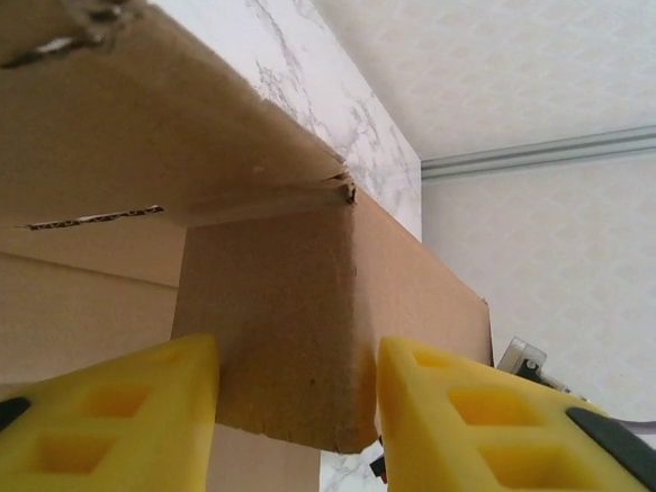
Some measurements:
Question: State whether the box near [99, 135] appears left or right of the gripper. Tell me briefly.
Answer: The box near [99, 135]? left.

Question: How far up or down in the gripper frame must the TCP shift to be aligned with the box near [99, 135], in mm? Tell me briefly.
Answer: Should be 49 mm up.

